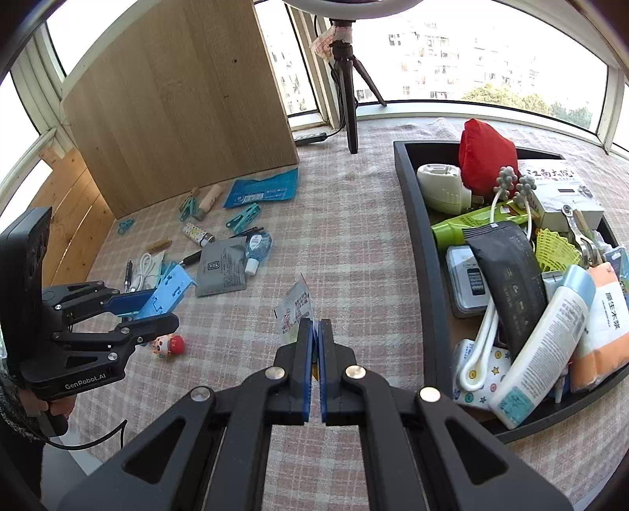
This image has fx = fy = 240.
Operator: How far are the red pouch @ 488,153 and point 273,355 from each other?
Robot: 325 mm
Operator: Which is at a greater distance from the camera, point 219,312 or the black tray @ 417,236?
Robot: point 219,312
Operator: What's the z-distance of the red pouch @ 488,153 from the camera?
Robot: 211 mm
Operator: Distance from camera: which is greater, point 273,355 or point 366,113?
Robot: point 366,113
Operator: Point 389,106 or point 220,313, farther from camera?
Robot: point 389,106
